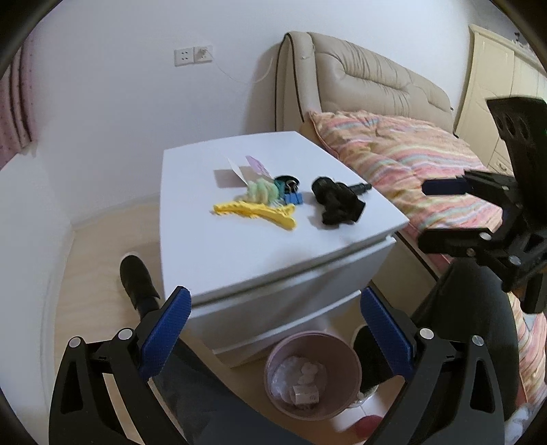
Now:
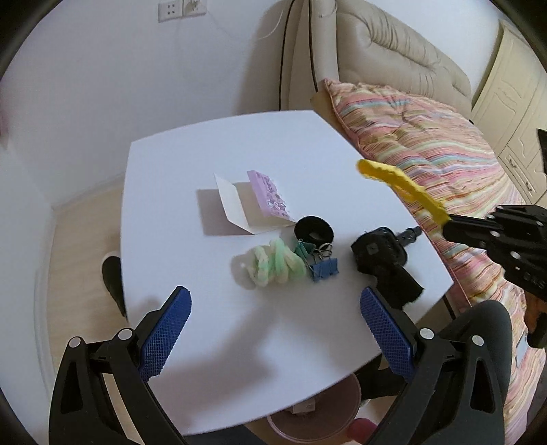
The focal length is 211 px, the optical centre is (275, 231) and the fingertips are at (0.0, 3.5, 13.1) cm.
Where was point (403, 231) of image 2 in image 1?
[355, 185]
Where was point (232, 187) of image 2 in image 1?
[237, 167]
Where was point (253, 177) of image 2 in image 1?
[250, 159]
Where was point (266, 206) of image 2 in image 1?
[257, 170]
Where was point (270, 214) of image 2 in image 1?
[259, 173]
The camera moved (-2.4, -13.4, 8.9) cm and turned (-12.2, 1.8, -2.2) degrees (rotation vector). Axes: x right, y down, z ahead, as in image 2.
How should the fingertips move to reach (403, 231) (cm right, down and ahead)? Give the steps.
Same point in image 1: (355, 185)
Lens distortion: large, but it has little effect on this depth
Corrected for the turn = (355, 185) rotated by (12.2, -1.8, 2.2) degrees = (356, 139)
Shift in y = 139 - 231 = -92 px
Pixels from centre = 139 - 231 = -92 px
Depth = (focal length · move down - pixels from centre · move ahead) / shift = (211 · (-13.4) - (-92) · 8.9) / (-92) = (-2827.4 - (-818.8)) / (-92) = -2008.6 / (-92) = 21.8 cm
Right of the camera ≈ 15.2 cm
Down from the camera ≈ -0.1 cm
From the fingertips = (right, down, depth) - fingertips = (15.2, -0.1, 21.8) - (0.0, 3.5, 13.1) = (15.2, -3.6, 8.7) cm
Between the fingers? no
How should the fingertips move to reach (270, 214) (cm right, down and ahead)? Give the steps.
Same point in image 1: (259, 173)
Lens distortion: small
Corrected for the turn = (259, 173) rotated by (12.2, -1.8, 2.2) degrees = (254, 120)
Shift in y = 120 - 214 = -94 px
Pixels from centre = 120 - 231 = -111 px
Depth = (focal length · move down - pixels from centre · move ahead) / shift = (211 · (-13.4) - (-111) · 8.9) / (-94) = (-2827.4 - (-987.9)) / (-94) = -1839.5 / (-94) = 19.6 cm
Right of the camera = (x - centre x) · depth / focal length = (270 - 275) · 19.6 / 211 = -0.5 cm
Down from the camera = (y - centre y) · depth / focal length = (214 - 231) · 19.6 / 211 = -1.6 cm
From the fingertips = (right, down, depth) - fingertips = (-0.5, -1.6, 19.6) - (0.0, 3.5, 13.1) = (-0.5, -5.1, 6.5) cm
Between the fingers? no
